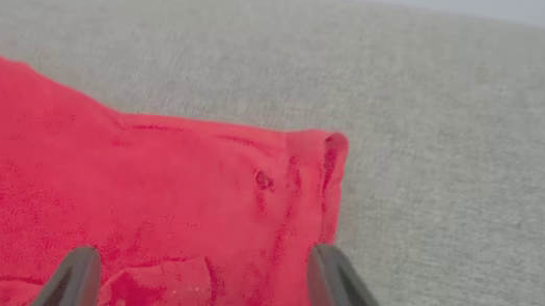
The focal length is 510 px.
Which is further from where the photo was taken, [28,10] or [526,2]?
[526,2]

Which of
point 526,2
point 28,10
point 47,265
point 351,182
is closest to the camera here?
point 47,265

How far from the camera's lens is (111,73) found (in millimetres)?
270

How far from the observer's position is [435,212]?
0.231 m

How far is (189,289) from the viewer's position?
0.611 feet

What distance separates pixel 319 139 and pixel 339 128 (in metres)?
0.026

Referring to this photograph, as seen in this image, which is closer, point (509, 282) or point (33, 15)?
point (509, 282)

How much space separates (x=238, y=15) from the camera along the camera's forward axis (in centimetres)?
31.1

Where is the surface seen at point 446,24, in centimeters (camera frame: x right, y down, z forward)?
(9.8, -7.3, 31.6)

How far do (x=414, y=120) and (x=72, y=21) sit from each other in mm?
202

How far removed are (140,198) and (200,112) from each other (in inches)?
2.39

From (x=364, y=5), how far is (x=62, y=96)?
193 mm

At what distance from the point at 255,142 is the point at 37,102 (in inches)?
4.08

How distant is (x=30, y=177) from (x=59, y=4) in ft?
0.488

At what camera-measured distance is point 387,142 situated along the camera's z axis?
253mm

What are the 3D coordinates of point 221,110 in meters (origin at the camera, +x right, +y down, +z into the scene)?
(-0.026, -0.021, 0.257)

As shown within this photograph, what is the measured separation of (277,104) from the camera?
0.263 meters

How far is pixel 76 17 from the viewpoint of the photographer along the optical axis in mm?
301

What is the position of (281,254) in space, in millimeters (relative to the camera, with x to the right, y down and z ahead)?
(3, 40, 201)

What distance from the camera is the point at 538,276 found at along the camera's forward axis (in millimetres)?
217

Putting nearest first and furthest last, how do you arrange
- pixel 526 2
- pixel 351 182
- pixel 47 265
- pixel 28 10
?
1. pixel 47 265
2. pixel 351 182
3. pixel 28 10
4. pixel 526 2

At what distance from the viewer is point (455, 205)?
0.234m

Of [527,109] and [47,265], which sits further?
[527,109]
